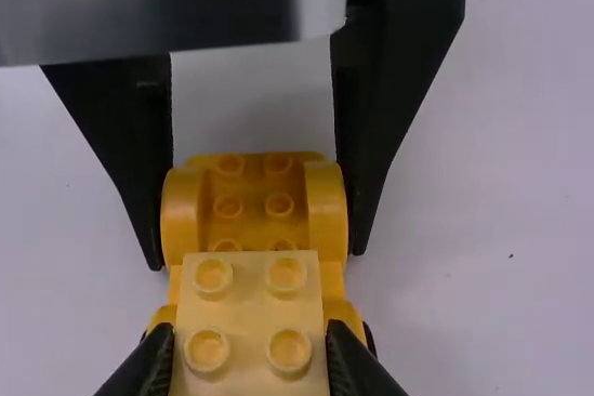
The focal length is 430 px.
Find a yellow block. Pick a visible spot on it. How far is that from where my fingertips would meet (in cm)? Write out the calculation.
Where the fingertips would meet: pixel (252, 346), depth ≈ 9.5 cm
Yellow block: pixel (249, 383), depth ≈ 8.3 cm
Ahead = object depth - fingertip depth = 8.3 - 9.5 = -1.2 cm
Right of the fingertips ≈ -0.1 cm
Down from the fingertips ≈ 0.3 cm
Distance = √(ahead² + right² + down²) = √((-1.2)² + (-0.1)² + 0.3²) = 1.2 cm
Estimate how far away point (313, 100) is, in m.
0.187
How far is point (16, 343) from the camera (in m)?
0.140
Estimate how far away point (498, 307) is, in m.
0.132
